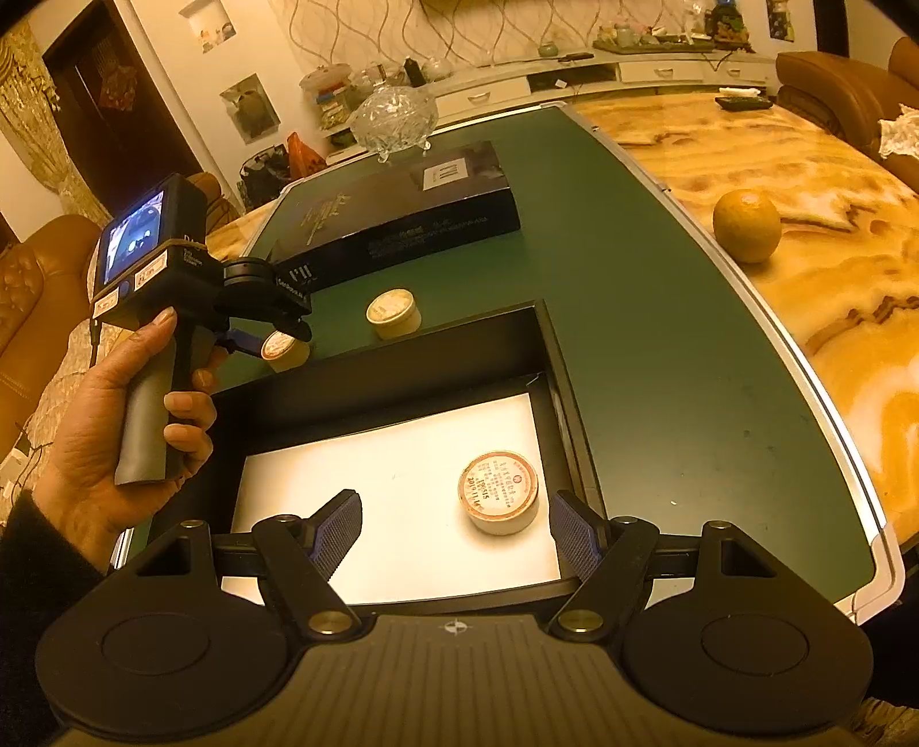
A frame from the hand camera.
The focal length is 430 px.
[request] Someone directly behind the camera, looking where it looks, wants to face the orange round fruit at [746, 224]. Should they turn left or right?
[reply] Right.
[request] For a narrow frame that holds only half the photo, right or left, which half should go in so the part of the tin at [282, 349] is included?
[reply] Left.
[request] Which side of the printed lid, left or right from the camera's view, is nearer to the orange round fruit at [746, 224] for a hand to reach in?
[reply] Right.
